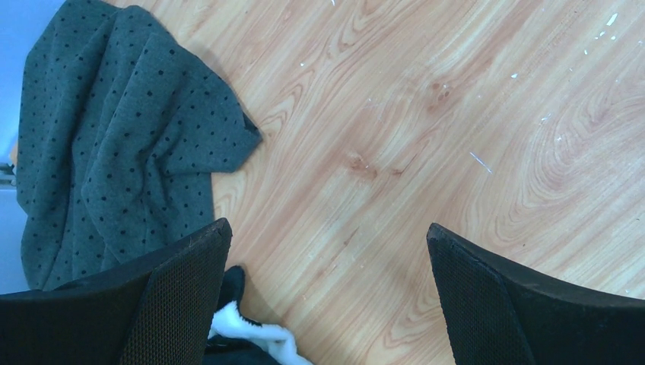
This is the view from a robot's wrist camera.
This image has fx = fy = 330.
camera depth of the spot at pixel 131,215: 320 mm
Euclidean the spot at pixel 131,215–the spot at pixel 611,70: 420 mm
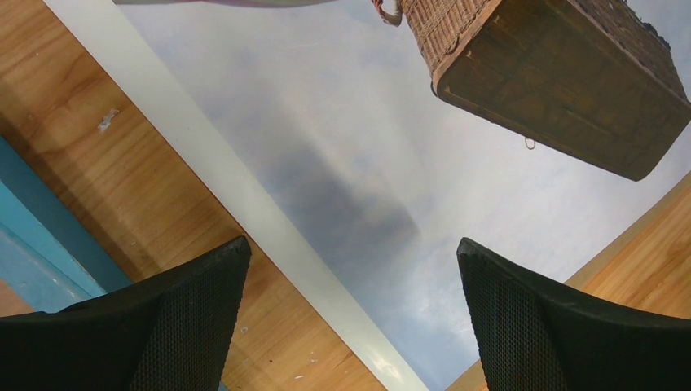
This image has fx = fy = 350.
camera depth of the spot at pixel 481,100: 170 mm
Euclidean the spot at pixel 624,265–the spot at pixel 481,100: 171 mm
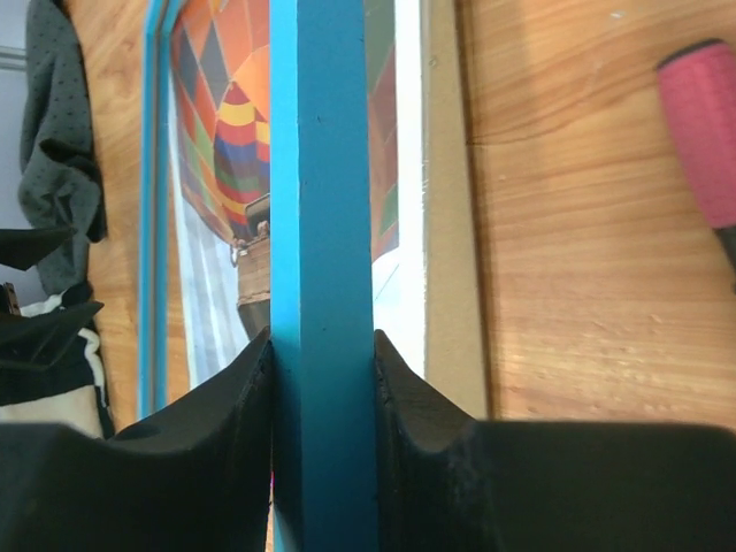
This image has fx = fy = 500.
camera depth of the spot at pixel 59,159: 610 mm
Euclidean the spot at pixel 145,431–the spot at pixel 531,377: 189 mm
